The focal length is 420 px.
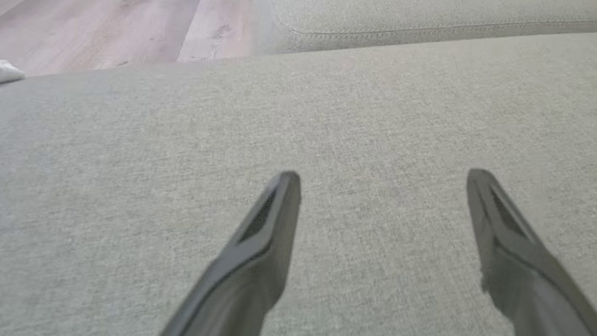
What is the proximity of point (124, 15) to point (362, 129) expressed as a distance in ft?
5.62

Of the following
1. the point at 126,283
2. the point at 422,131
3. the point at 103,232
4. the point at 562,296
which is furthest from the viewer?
the point at 422,131

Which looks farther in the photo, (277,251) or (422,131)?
(422,131)

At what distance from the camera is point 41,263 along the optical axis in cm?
17.6

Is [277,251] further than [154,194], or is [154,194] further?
[154,194]

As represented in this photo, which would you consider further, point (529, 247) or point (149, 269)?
point (149, 269)

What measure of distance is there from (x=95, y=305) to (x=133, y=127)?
0.390 feet

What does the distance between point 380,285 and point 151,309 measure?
3.06 inches

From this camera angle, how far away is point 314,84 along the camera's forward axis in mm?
285

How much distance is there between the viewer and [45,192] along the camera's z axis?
0.691ft

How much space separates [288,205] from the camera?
9.3 cm

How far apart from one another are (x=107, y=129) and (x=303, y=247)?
0.480 ft

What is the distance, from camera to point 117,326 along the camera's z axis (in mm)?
151

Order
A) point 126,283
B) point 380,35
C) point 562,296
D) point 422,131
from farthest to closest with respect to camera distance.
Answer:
point 380,35, point 422,131, point 126,283, point 562,296

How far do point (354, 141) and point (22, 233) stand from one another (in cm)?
14.7

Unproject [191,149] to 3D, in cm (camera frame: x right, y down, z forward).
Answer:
(-5.3, -0.9, 22.7)

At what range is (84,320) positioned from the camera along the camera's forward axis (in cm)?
15.4

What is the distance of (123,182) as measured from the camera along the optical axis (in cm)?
21.1

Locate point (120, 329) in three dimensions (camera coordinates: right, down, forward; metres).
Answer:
(-0.056, 0.052, 0.150)

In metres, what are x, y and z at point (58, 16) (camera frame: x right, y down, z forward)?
(-0.884, -0.569, 1.717)

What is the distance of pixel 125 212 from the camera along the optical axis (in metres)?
0.19

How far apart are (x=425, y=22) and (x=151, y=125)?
393 millimetres

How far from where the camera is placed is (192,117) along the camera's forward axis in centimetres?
25.7
